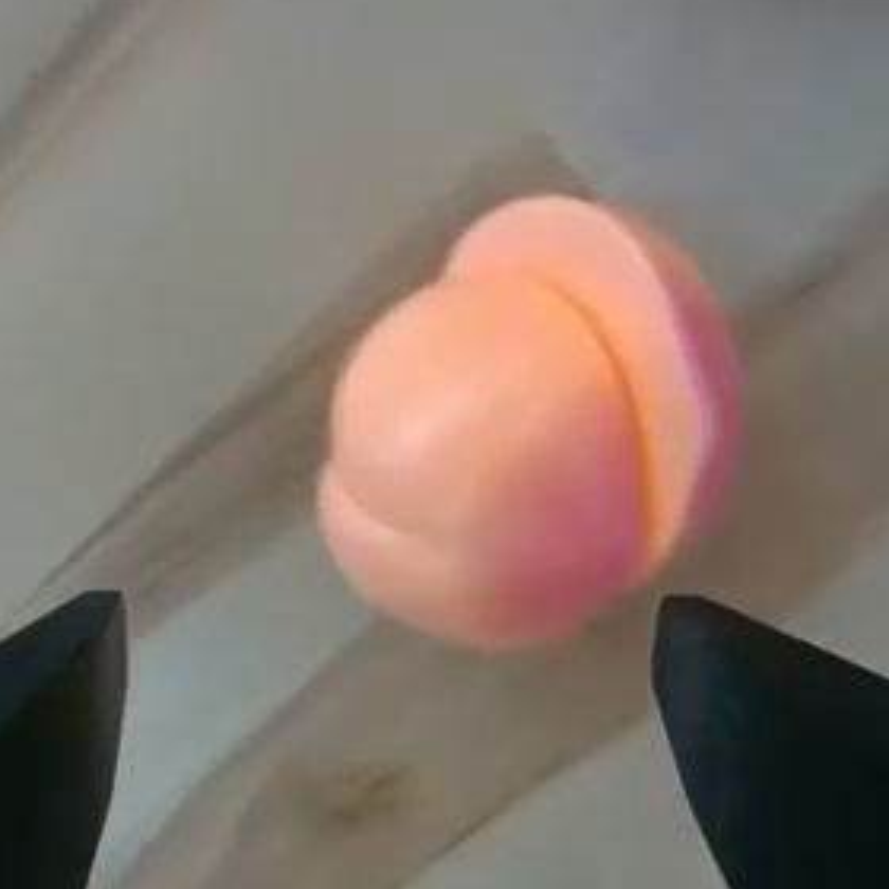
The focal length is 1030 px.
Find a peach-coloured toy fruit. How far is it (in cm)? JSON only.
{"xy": [531, 417], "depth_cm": 12.9}
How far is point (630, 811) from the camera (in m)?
0.178
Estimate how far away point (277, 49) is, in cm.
15.4
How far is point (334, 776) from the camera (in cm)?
18.3
